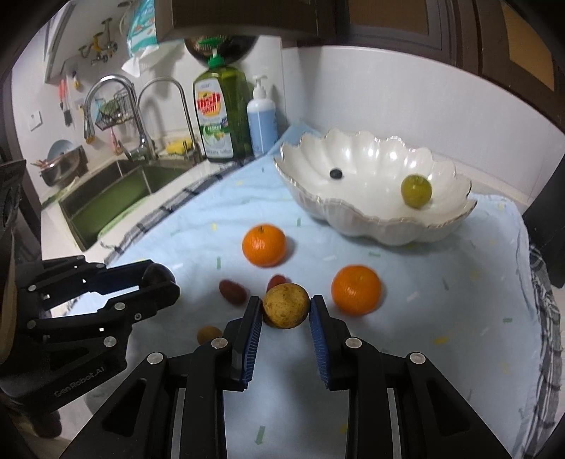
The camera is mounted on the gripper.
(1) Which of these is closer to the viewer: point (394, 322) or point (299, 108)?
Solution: point (394, 322)
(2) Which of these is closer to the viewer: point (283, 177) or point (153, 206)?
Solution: point (283, 177)
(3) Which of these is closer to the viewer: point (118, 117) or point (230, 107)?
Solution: point (230, 107)
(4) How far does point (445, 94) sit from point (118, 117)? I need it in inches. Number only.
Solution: 44.3
